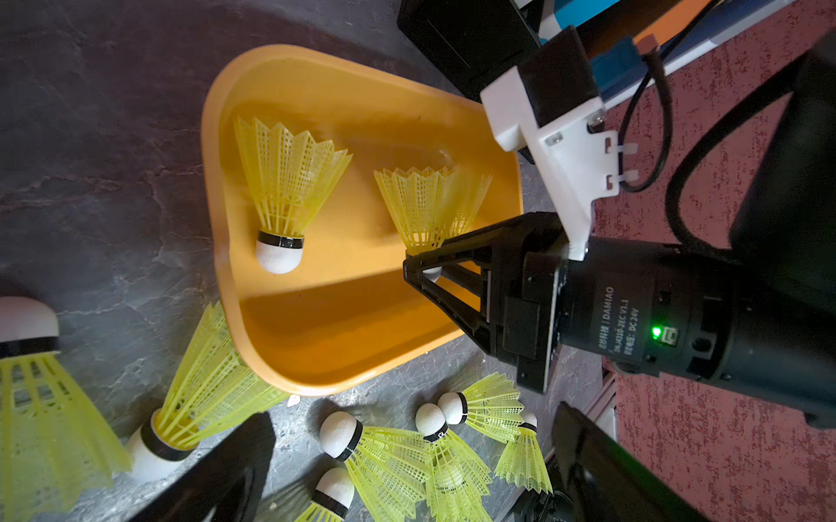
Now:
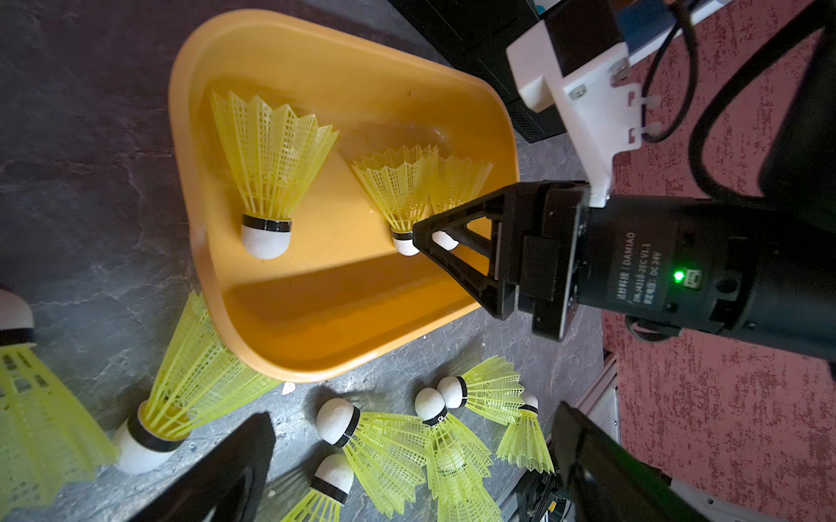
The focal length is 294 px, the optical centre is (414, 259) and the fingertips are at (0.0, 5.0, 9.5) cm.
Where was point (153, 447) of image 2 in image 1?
[164, 456]
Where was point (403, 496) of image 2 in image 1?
[403, 512]
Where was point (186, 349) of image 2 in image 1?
[201, 361]
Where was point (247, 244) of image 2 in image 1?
[261, 259]
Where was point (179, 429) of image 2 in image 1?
[190, 438]
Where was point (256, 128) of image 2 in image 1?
[277, 152]
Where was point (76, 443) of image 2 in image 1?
[95, 450]
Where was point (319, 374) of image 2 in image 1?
[325, 388]
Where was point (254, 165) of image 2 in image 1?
[273, 185]
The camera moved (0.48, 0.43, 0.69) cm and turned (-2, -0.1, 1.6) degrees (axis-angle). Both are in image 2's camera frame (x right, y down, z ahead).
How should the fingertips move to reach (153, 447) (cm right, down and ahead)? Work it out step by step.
Match in image 1: (164, 456)
Lens distortion: small
With the camera's turn undone = (164, 456) rotated by (2, 0.1, -1.6) degrees = (176, 448)
Disparity in x = 176 - 153 = 23 px
Pixels from centre = 176 - 414 = -238 px
Depth = (focal length * move right - pixels from centre * move ahead) / disparity = (294 * 0.48 - (-238) * 0.69) / 23 = (141.12 - (-164.22)) / 23 = 305.34 / 23 = 13.3 cm
Right of the camera: about -11.9 cm
Down from the camera: about 8.0 cm
From the fingertips = (right, down, depth) - fingertips = (-11.9, 8.0, 13.3) - (0.0, 5.0, 9.5) = (-11.9, 3.0, 3.8) cm
Would closing now pinch that exact spot? no
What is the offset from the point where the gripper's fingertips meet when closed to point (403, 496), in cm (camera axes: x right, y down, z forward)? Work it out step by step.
Match in image 1: (403, 512)
Lens distortion: small
With the camera's turn undone = (403, 512) rotated by (2, 0.1, -1.6) degrees = (411, 495)
Disparity in x = 411 - 403 = 8 px, too small to triangulate
Estimated depth: about 19.8 cm
Right of the camera: about -0.7 cm
Down from the camera: about 15.0 cm
From the fingertips = (right, down, depth) - fingertips = (-0.7, 15.0, 19.8) - (0.0, 5.0, 9.5) = (-0.7, 10.0, 10.3) cm
Would closing now pinch that exact spot? no
